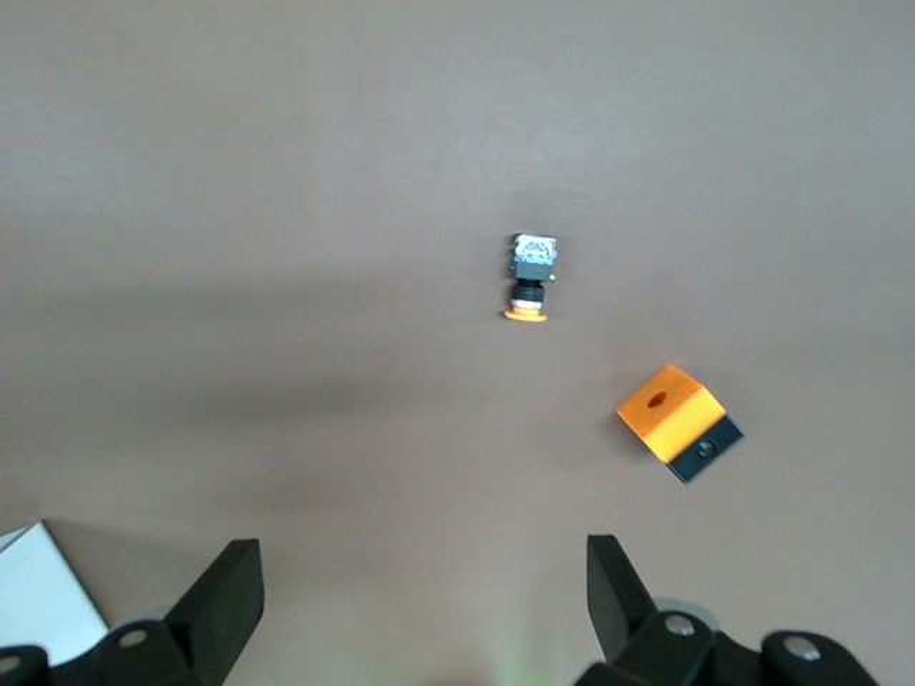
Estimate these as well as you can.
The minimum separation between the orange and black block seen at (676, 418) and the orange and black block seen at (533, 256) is 12.0cm.
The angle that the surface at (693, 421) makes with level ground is 1°.
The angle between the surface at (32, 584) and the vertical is 1°.
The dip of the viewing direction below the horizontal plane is 75°.
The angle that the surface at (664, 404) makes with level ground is 88°.
